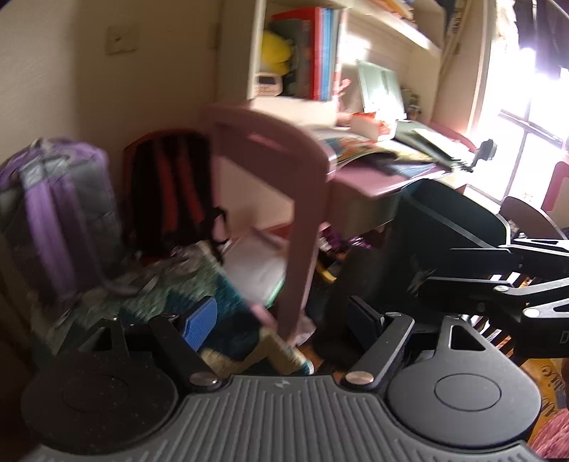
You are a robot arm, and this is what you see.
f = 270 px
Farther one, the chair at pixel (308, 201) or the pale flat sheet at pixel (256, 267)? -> pale flat sheet
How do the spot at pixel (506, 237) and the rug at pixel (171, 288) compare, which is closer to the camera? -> spot at pixel (506, 237)
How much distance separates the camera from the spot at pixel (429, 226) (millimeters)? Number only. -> 370
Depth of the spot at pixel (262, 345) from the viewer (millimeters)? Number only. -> 588
